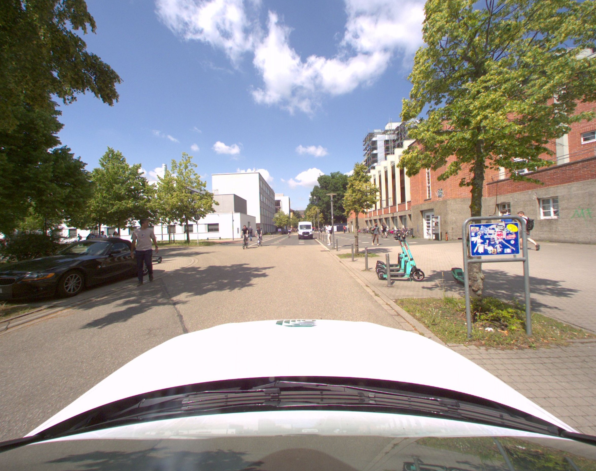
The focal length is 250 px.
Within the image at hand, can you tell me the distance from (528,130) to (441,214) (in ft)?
60.1

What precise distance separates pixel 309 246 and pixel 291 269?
37.5ft

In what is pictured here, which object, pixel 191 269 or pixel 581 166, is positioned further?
pixel 581 166

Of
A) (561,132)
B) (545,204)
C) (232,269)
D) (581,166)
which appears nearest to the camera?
(561,132)

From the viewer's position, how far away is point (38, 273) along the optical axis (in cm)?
516

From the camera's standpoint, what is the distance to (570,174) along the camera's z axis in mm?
12683

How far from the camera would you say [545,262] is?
314 inches

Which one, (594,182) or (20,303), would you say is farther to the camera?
(594,182)

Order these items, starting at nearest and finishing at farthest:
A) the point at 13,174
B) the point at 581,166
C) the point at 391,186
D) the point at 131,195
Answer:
1. the point at 13,174
2. the point at 581,166
3. the point at 131,195
4. the point at 391,186

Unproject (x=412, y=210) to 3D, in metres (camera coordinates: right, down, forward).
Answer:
(11.14, -2.47, 24.16)

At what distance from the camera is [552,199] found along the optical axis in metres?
13.9

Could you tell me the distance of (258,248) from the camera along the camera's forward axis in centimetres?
1825

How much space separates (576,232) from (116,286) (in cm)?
1983

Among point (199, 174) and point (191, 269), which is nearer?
point (191, 269)

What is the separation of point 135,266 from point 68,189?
8213mm

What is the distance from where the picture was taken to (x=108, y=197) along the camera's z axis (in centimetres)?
2203

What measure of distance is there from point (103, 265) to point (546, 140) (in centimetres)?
970

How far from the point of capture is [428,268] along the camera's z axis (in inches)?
319

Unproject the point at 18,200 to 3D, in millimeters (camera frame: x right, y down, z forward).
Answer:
(-12479, -1548, 10644)

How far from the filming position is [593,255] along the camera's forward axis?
8.84 meters

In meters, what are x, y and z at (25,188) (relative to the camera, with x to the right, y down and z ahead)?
(-12.51, -2.15, 10.96)

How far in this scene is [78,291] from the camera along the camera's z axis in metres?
5.76

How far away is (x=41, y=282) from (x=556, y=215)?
21.5m
